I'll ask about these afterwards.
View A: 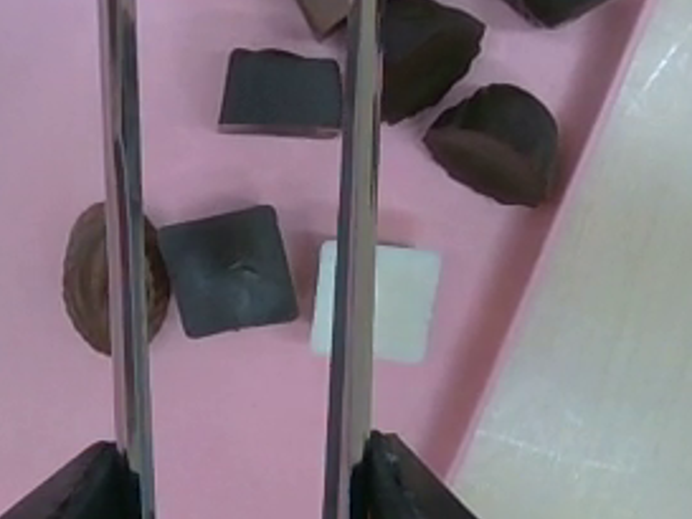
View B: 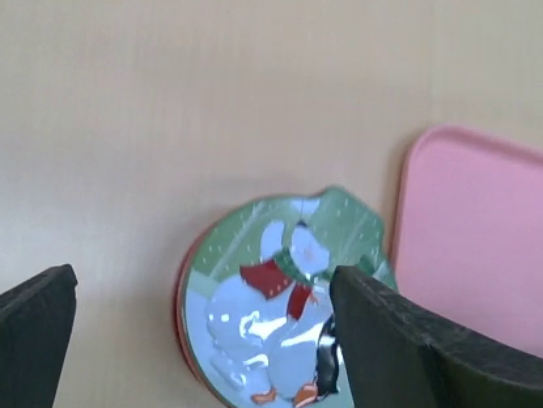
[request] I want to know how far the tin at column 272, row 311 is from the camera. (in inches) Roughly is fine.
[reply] 10 inches
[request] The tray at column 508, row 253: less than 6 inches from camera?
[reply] no
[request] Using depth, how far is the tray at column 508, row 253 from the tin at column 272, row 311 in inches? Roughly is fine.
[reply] 7 inches
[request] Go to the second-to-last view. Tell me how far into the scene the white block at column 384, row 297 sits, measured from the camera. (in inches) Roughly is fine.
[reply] 9 inches
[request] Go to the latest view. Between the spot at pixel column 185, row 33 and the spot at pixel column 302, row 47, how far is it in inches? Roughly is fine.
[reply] 3 inches
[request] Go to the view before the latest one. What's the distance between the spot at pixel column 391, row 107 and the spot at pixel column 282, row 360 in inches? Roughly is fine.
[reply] 3 inches
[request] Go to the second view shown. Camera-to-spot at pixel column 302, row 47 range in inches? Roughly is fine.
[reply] 13 inches
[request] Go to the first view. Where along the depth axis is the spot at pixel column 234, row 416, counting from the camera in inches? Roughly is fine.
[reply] 10 inches
